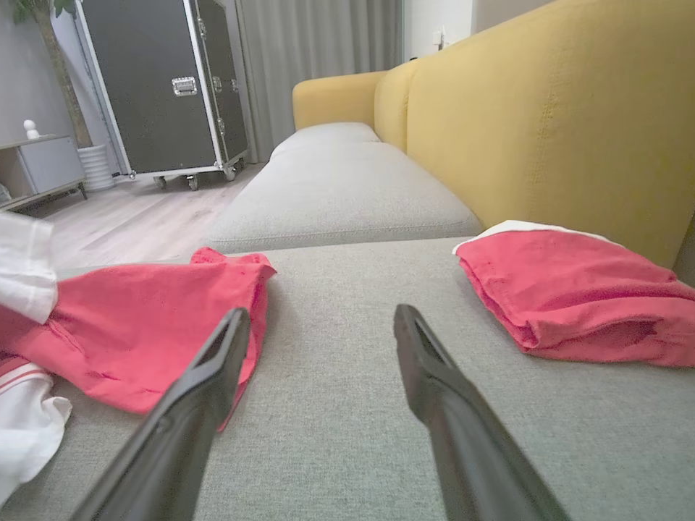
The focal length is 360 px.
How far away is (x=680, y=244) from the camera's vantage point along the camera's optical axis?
0.635m

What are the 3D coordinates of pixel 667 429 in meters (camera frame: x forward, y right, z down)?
(0.206, 0.184, 0.097)

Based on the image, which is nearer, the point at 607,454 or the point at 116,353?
the point at 607,454

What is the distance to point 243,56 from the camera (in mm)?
3300

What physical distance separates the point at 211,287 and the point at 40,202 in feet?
10.943

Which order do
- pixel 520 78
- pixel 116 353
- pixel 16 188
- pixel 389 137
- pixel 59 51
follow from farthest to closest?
pixel 59 51, pixel 16 188, pixel 389 137, pixel 520 78, pixel 116 353

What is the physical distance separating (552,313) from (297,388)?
19.0 cm

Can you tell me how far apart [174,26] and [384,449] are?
2.776m

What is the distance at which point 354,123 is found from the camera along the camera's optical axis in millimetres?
2549

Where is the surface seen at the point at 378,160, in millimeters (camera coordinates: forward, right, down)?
(1115, 90, -300)

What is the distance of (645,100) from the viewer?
1.776 feet

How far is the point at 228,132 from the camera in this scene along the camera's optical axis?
2.771 m

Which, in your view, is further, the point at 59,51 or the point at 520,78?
the point at 59,51

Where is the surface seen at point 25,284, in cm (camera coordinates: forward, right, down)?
(24.7, -24.5, 1.7)

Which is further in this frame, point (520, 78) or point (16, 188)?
point (16, 188)

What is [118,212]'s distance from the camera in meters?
2.248

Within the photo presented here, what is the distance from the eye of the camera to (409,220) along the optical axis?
66.8 cm

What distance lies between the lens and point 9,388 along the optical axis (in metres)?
0.209

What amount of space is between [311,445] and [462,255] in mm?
217

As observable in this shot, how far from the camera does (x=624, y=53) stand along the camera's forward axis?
52.3 cm

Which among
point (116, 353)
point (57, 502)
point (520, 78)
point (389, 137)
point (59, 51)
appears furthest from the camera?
point (59, 51)

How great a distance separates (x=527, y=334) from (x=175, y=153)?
9.063ft

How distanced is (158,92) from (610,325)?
2.803 metres
